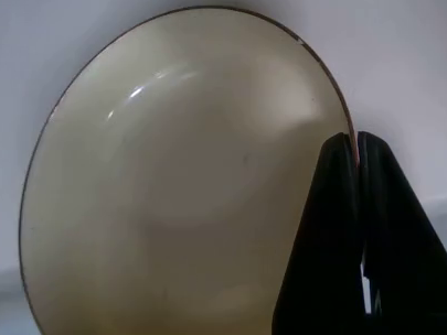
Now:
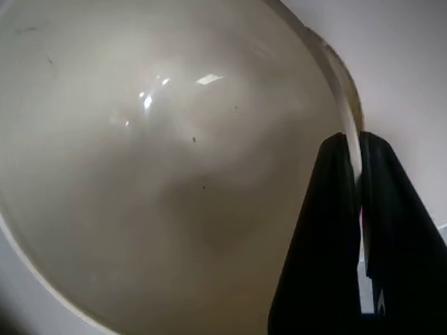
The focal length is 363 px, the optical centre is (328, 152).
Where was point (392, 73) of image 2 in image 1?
[412, 33]
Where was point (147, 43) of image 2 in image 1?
out of view
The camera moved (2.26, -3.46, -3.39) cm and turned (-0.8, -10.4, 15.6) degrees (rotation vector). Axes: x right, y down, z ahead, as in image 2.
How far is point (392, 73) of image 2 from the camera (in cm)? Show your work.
Same point in image 1: (412, 33)
Lens distortion: small
Corrected for the turn = (412, 33) rotated by (0.8, 10.4, -15.6) degrees = (446, -8)
Disparity in y = -8 − 73 = -81 px
Pixels from centre = -8 − 152 = -160 px
Depth = (focal length × move down − pixels from centre × move ahead) / disparity = (363 × (-3.46) − (-160) × (-3.39)) / (-81) = (-1255.98 − 542.4) / (-81) = -1798.38 / (-81) = 22.2 cm
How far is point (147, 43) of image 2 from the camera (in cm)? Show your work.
Same point in image 1: out of view, so can't triangulate
Depth by eye ≈ 16.8 cm
